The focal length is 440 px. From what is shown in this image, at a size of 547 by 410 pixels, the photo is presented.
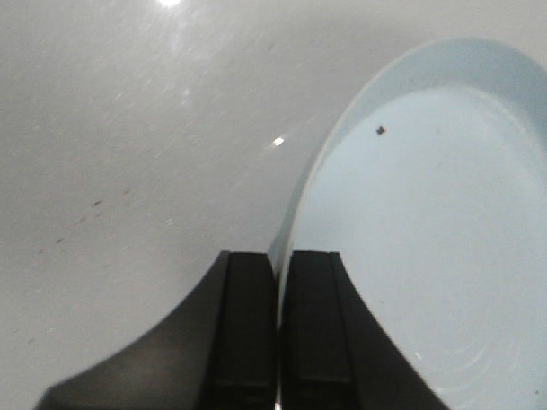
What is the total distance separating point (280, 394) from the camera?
8.4 centimetres

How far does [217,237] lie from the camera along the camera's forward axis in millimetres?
180

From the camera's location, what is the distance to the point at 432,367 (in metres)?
0.161

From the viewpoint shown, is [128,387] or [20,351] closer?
[128,387]

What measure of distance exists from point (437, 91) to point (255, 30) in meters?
0.079

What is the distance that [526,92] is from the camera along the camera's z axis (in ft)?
0.560

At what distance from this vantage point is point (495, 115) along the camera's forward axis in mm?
172

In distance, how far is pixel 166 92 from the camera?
175 millimetres

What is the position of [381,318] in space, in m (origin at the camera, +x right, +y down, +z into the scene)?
(0.037, 0.039, 0.153)

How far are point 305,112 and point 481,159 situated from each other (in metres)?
0.073

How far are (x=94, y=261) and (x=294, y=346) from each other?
0.113 m

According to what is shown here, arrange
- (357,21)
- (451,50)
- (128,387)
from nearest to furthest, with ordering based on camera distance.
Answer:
1. (128,387)
2. (451,50)
3. (357,21)

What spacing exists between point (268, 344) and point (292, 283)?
2.2 centimetres

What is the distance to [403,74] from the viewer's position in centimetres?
14.9

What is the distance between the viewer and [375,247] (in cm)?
15.2

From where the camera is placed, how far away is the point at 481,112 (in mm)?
169

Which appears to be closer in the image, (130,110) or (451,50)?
(451,50)

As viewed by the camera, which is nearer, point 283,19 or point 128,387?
point 128,387

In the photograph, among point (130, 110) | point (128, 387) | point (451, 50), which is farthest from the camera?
point (130, 110)

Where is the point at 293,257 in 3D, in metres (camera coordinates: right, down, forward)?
(0.005, 0.014, 0.114)

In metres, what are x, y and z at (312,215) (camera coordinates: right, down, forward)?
(0.012, 0.003, 0.142)

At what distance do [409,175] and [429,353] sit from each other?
0.212 feet

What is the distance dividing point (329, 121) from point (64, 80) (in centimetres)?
10.7
